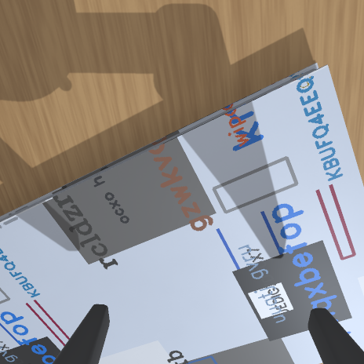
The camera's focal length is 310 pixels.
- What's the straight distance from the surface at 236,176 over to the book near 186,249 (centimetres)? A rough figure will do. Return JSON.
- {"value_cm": 5}
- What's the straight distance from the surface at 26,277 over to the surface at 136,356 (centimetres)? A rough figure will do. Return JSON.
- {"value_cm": 8}
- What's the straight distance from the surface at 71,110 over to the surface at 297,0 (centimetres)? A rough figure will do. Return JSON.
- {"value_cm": 11}
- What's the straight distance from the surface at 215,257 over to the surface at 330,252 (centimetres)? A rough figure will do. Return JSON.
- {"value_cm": 6}
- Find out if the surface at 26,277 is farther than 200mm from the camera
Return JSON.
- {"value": false}
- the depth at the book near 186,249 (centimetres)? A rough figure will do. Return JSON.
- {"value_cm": 16}
